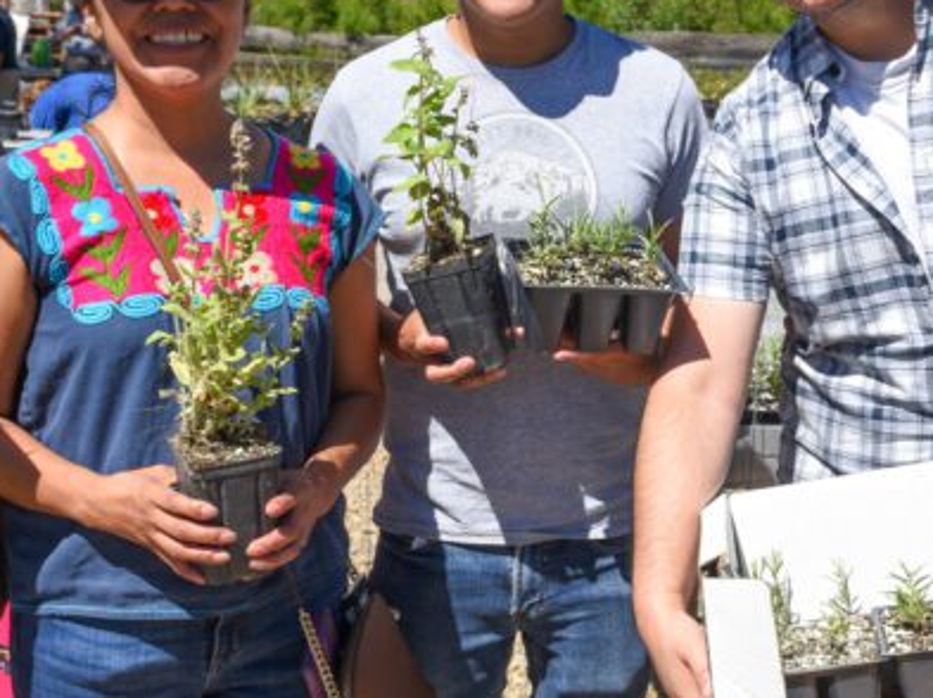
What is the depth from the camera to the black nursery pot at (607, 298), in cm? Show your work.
Edge pixels: (525, 300), (675, 300)
True size parallel to the image plane ≈ 23.9 cm
Apparent size = 675 − 525 = 150 px
Focal length ≈ 1460 px
Distance from the camera = focal length × true size ÷ apparent size = 1460 × 23.9 ÷ 150 = 232.6 cm
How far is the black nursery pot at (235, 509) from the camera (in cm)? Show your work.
Edge pixels: (229, 455), (229, 583)
True size parallel to the image plane ≈ 17.0 cm
Apparent size = 583 − 455 = 128 px
Distance from the camera = focal length × true size ÷ apparent size = 1460 × 17.0 ÷ 128 = 193.9 cm
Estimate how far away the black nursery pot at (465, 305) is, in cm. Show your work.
Edge pixels: (450, 252), (487, 371)
True size parallel to the image plane ≈ 19.7 cm
Apparent size = √((487 − 450)² + (371 − 252)²) = 125 px
Distance from the camera = focal length × true size ÷ apparent size = 1460 × 19.7 ÷ 125 = 230.1 cm
